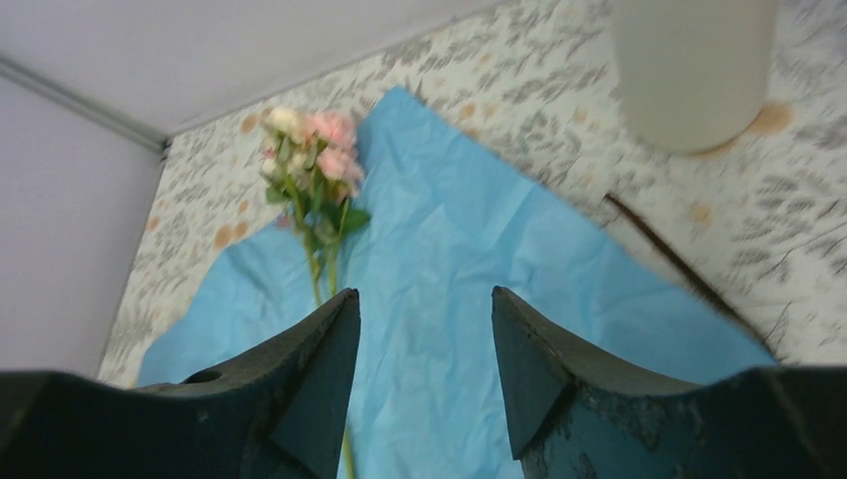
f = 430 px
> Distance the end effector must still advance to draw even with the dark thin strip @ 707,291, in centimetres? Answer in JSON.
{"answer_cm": 8.9}
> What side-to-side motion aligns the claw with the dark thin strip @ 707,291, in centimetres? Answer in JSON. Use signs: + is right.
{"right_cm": 20.1}
